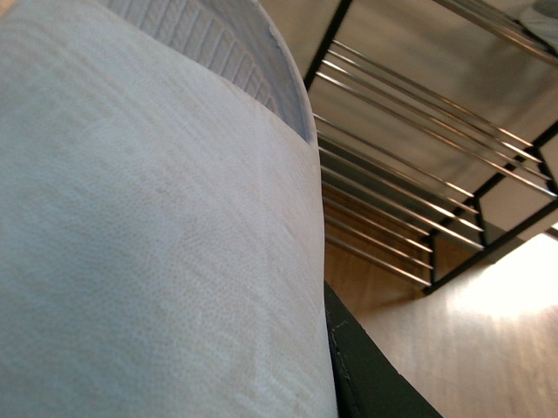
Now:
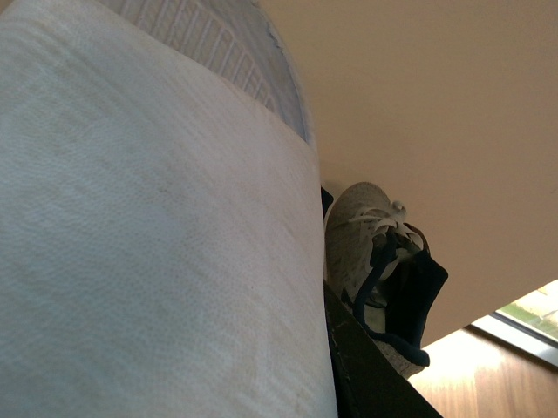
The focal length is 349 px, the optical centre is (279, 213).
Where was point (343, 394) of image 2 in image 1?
on the gripper
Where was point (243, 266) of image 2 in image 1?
[243, 264]
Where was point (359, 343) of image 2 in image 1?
on the gripper
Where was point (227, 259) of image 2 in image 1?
[228, 257]
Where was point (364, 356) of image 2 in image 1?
on the gripper
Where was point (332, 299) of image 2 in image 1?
on the gripper
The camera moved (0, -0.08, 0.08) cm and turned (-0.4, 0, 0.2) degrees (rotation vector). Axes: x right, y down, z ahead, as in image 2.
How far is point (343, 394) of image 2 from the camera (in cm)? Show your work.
In image 1: it moves with the camera, so can't triangulate
Depth by eye ≈ 6.1 cm
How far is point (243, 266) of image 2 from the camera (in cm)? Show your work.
In image 1: (243, 264)
Lens distortion: small
Corrected for the turn = (243, 264) rotated by (0.4, 0, -0.2) degrees = (243, 262)
Parallax in y = 262 - 266 = -4 px, too small to triangulate
Depth by eye ≈ 6.3 cm
